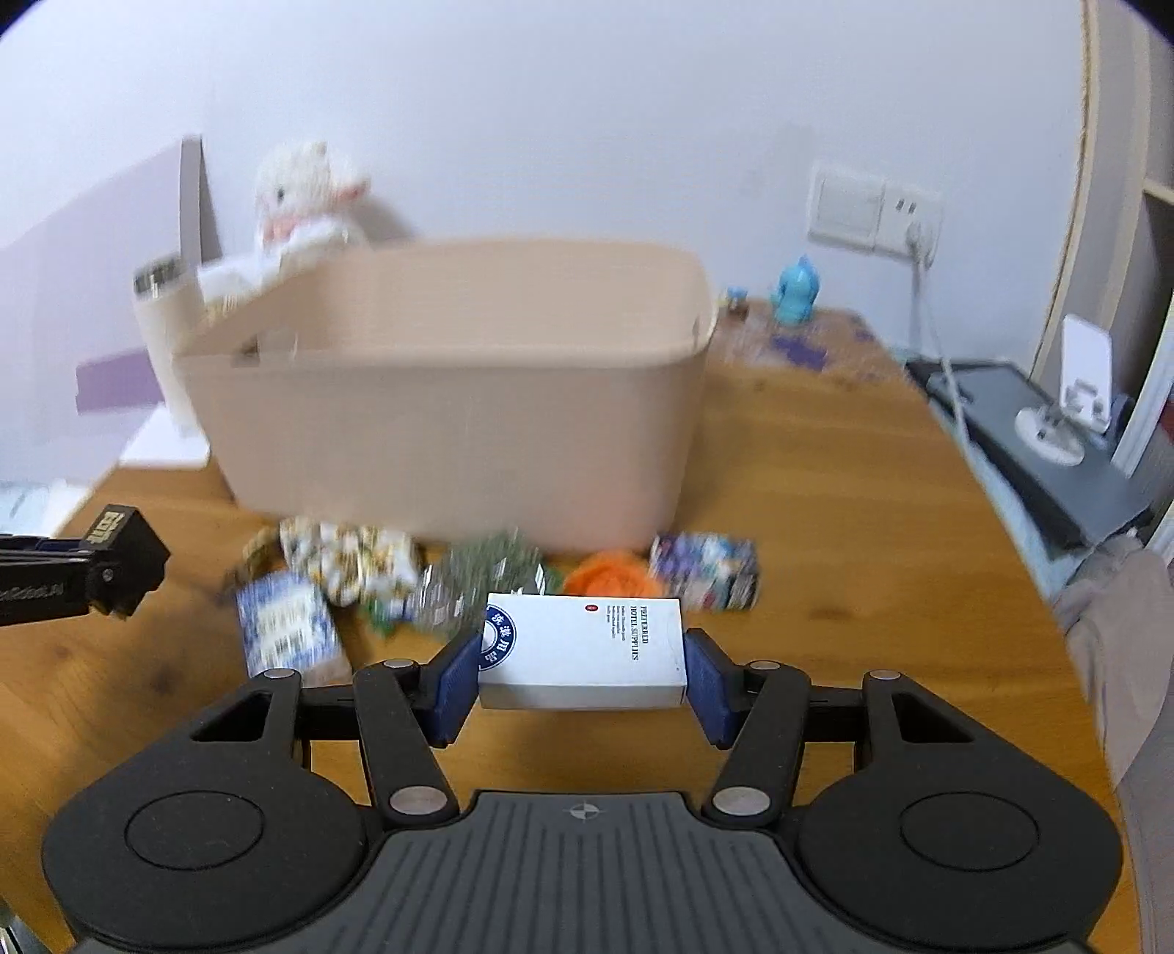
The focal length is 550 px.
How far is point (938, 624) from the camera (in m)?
0.24
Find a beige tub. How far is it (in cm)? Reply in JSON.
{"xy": [456, 419], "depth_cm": 21.6}
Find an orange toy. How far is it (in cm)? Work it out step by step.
Location: (613, 577)
Edges: (568, 572), (655, 575)
Size in pixels = sqrt((655 - 568)^2 + (575 - 572)^2) = 87 px
True size ≈ 4.0 cm
Depth = focal length * true size / size in pixels = 550 * 4.0 / 87 = 25.3 cm
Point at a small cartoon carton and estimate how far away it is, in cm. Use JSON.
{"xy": [705, 573], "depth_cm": 24.6}
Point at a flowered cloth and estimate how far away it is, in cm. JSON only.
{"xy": [345, 558], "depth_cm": 25.0}
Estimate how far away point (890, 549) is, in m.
0.28
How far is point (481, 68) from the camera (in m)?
0.45
